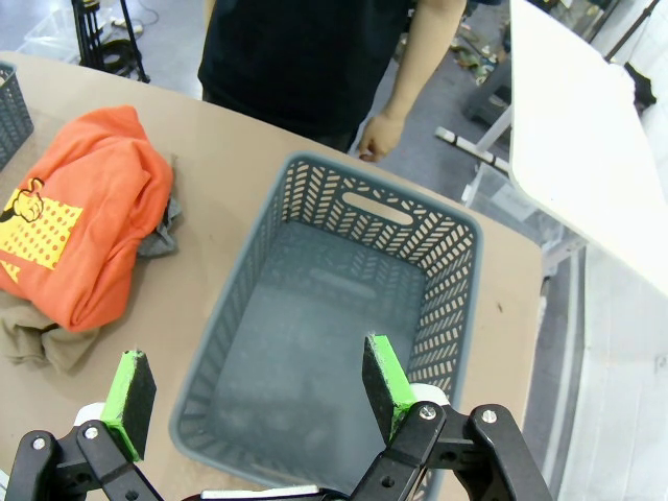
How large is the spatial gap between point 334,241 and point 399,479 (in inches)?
16.13

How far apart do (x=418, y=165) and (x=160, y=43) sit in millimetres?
1592

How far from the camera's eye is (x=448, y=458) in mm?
92

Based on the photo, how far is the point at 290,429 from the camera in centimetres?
37.4

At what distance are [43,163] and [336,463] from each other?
48.3cm

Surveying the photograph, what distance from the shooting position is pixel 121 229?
1.124 feet

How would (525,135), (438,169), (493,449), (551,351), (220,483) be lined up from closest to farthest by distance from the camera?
(493,449), (220,483), (525,135), (551,351), (438,169)

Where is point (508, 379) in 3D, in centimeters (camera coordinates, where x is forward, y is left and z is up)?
(44.9, -23.2, -15.9)

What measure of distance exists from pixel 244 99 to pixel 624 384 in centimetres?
162.3

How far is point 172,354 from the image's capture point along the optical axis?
0.383 m

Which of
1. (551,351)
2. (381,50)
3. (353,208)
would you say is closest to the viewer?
(353,208)

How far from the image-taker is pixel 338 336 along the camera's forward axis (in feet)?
1.405

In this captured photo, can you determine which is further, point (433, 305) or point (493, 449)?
point (433, 305)

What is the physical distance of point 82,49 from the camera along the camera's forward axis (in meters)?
1.181

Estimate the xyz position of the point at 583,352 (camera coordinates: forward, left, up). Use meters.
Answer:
(1.459, -1.162, -0.433)

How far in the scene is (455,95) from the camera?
2.050m

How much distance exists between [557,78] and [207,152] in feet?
3.243

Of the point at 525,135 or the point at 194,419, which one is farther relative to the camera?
the point at 525,135

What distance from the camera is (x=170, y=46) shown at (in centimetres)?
177.3

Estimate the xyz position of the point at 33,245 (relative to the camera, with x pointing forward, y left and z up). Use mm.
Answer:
(307, 309, 13)

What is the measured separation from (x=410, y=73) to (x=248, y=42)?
0.911ft

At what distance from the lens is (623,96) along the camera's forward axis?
103.2 cm

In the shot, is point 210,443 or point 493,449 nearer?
point 493,449
